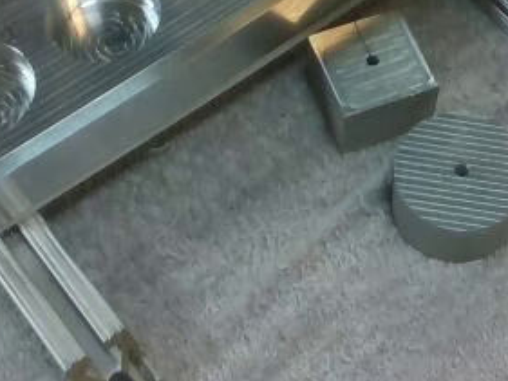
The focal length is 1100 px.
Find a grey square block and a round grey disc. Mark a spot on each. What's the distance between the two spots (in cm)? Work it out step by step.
Grey square block: pixel (378, 89), depth ≈ 41.4 cm
Round grey disc: pixel (458, 168), depth ≈ 40.2 cm
Gap across the image ≈ 4.2 cm
Depth gap = 41.4 - 40.2 = 1.2 cm
Straight-line distance = √(gap across the image² + depth gap²) = √(4.2² + 1.2²) = 4.4 cm
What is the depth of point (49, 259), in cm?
38.8
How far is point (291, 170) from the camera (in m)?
0.430
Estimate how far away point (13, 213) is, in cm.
38.9
